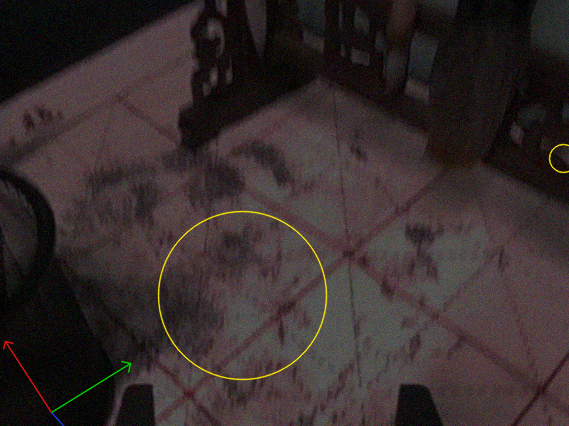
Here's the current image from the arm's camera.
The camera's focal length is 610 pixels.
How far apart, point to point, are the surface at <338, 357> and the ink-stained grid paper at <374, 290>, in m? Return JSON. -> {"answer_m": 0.043}
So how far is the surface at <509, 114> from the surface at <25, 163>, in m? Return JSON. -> {"answer_m": 0.285}
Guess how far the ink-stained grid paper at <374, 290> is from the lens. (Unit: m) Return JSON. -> {"answer_m": 0.297}
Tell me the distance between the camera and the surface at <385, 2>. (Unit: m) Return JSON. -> {"answer_m": 0.267}
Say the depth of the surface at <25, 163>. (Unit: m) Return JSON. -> {"answer_m": 0.374}
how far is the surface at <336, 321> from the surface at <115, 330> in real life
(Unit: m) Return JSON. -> {"answer_m": 0.105}
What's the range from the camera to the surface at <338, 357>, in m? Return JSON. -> {"answer_m": 0.270}
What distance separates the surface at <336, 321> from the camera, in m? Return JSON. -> {"answer_m": 0.285}
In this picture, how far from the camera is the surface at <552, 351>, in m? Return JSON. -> {"answer_m": 0.271}
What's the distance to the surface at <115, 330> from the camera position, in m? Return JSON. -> {"answer_m": 0.283}
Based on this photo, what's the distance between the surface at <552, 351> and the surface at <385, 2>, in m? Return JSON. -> {"answer_m": 0.170}
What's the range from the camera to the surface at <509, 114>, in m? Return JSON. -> {"answer_m": 0.247}
